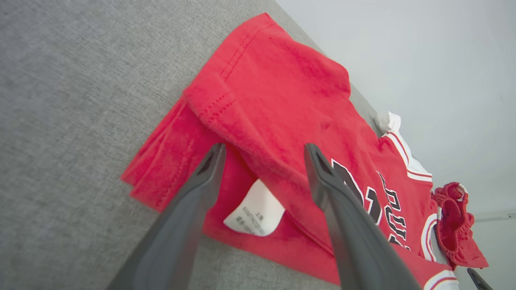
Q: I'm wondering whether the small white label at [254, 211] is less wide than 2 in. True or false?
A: true
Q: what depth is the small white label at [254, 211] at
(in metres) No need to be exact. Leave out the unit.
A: 0.10
